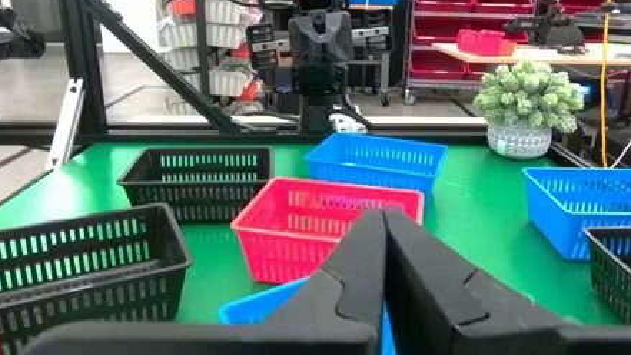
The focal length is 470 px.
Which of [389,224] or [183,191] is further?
[183,191]

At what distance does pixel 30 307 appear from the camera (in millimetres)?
294

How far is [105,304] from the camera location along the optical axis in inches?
12.46

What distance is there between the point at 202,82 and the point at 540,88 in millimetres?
2379

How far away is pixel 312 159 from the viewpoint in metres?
0.520

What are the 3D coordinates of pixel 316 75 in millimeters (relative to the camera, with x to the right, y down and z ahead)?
(3, -156, 701)

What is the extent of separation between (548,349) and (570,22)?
3.613 meters

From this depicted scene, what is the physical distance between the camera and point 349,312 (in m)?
0.061

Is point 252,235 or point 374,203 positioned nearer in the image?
point 252,235

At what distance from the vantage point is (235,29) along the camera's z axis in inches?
103.22

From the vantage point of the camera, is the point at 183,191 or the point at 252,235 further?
the point at 183,191

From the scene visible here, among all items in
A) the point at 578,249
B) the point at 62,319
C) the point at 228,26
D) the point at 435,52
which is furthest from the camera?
the point at 435,52

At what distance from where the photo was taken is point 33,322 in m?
0.299

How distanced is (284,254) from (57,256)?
18.4 centimetres

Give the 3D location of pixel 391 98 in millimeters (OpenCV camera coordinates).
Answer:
(751, -786, 4537)

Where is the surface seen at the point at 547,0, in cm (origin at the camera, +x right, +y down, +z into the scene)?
(204.9, -156.0, 393.1)

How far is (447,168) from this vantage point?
65.7 centimetres

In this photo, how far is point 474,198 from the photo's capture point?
564 millimetres

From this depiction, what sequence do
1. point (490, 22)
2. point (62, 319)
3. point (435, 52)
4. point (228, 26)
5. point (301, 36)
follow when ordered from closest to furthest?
point (62, 319) < point (301, 36) < point (228, 26) < point (490, 22) < point (435, 52)

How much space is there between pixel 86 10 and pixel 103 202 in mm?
317

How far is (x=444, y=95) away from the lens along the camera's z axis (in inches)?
180.17

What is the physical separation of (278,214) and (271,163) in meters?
0.083

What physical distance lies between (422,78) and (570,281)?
4211 mm
